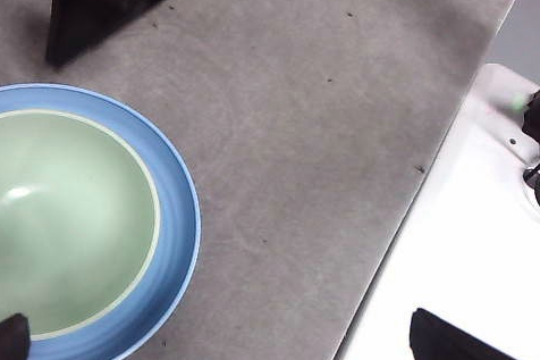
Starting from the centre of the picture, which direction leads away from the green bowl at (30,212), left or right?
right
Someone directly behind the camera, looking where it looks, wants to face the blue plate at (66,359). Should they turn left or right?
left
